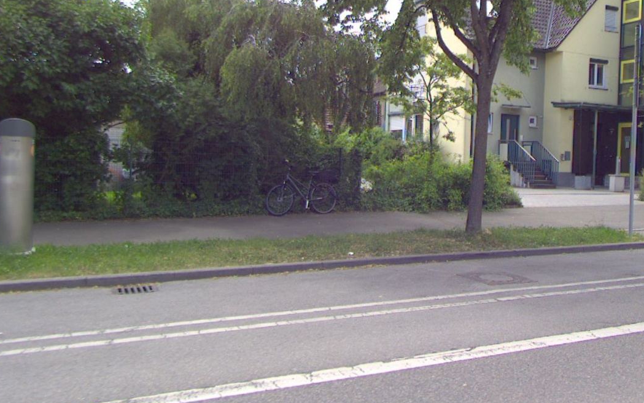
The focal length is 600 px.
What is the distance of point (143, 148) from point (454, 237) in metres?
8.13

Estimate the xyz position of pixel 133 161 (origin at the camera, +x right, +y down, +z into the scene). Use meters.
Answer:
(-4.40, -0.93, 14.68)

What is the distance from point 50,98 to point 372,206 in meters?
7.19

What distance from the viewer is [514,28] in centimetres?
1142

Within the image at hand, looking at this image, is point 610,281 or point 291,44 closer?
point 610,281

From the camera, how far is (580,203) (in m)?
16.9

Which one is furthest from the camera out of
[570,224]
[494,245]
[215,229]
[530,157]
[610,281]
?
[530,157]

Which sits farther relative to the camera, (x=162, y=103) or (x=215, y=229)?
(x=162, y=103)

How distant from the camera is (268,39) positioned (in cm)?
1264

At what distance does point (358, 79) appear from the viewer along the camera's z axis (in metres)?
14.5

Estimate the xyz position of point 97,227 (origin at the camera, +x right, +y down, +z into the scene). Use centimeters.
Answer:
(-384, 42, 1090)

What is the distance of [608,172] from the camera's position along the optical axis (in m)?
24.2

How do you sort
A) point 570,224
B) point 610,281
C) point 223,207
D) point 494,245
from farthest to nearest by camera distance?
point 223,207
point 570,224
point 494,245
point 610,281

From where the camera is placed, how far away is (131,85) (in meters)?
12.1

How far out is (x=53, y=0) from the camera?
440 inches

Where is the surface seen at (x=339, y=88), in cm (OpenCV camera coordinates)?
(49, -294, 1618)

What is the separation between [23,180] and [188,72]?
23.2 feet

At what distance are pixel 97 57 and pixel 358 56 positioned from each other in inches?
225

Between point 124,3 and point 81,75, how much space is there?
5.11ft

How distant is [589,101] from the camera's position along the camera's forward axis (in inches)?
994

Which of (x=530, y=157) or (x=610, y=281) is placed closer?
(x=610, y=281)

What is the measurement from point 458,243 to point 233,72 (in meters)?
5.49

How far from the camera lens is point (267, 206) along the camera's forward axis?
43.8ft
